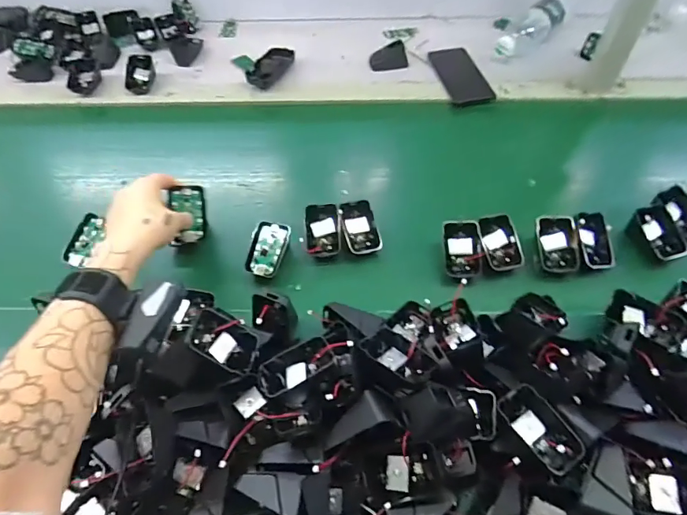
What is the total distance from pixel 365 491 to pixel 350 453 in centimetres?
3.3

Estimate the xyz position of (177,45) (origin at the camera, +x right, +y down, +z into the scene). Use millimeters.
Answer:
(-317, -406, 841)

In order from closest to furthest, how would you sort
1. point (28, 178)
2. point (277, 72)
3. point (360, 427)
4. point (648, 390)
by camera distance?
point (360, 427), point (648, 390), point (277, 72), point (28, 178)

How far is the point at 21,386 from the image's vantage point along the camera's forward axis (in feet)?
0.898

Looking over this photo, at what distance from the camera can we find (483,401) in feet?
1.360

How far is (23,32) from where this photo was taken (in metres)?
0.897

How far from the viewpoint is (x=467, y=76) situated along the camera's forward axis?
0.773m

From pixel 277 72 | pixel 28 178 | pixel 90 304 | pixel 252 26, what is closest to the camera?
pixel 90 304

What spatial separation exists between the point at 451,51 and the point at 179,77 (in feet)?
1.670

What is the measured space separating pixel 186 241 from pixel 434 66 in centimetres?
55.8

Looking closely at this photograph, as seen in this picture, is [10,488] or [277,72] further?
[277,72]

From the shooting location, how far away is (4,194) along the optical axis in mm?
1654

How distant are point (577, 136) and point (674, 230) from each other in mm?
203

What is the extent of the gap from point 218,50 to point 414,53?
38.6 cm

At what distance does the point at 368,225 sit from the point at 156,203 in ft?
0.826

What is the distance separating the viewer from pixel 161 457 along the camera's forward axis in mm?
373

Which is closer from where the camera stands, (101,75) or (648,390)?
(648,390)

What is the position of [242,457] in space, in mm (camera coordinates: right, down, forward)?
(-95, 188, 412)

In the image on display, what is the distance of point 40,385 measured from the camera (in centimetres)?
27.9

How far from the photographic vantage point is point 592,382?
0.394 metres

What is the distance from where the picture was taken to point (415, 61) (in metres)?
0.827

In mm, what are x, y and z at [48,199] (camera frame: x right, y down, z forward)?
(-1159, -227, 1730)

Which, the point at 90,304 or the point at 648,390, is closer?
the point at 90,304
